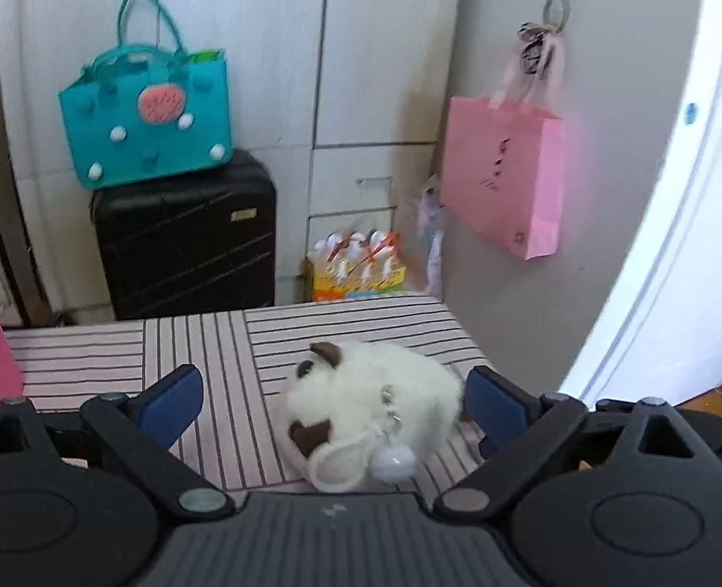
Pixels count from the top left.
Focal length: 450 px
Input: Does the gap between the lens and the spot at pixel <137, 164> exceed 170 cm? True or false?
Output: False.
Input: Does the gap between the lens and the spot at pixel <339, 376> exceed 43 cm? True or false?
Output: False.
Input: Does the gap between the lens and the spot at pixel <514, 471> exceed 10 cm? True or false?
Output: False.
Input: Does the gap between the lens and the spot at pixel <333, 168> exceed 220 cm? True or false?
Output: False.
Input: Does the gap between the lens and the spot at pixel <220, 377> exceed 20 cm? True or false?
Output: True.
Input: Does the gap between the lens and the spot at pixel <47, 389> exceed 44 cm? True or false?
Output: False.
